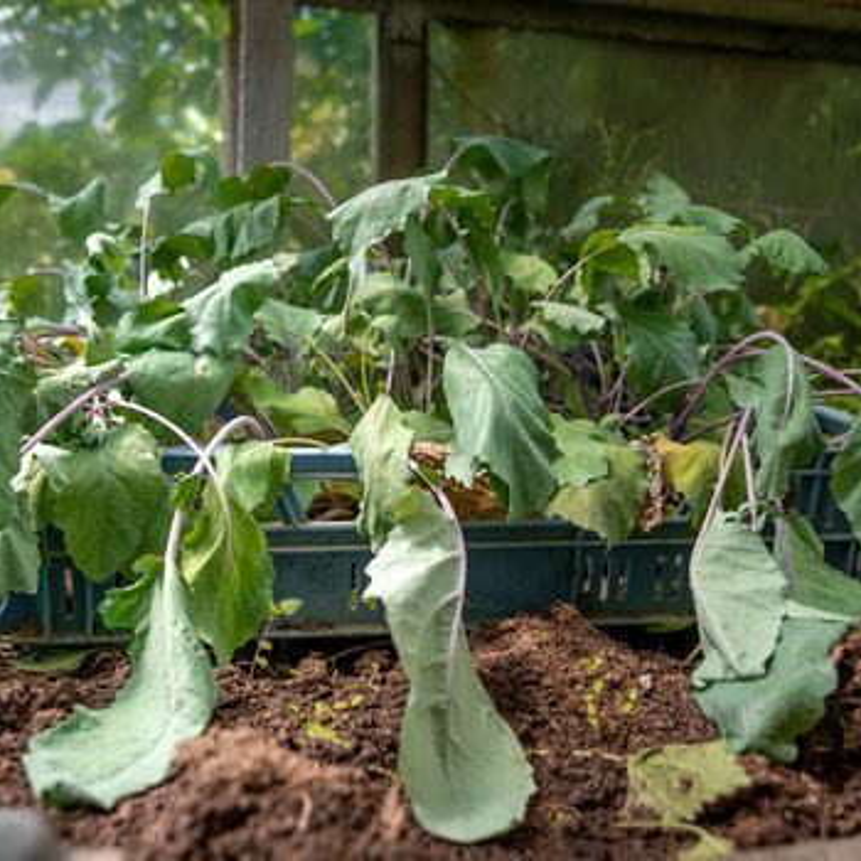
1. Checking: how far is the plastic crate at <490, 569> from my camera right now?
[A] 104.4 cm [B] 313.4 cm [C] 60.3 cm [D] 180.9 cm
A
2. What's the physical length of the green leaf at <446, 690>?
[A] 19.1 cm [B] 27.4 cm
A
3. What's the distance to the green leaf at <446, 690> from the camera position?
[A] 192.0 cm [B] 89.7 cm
B
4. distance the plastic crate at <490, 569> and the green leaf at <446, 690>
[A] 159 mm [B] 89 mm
A
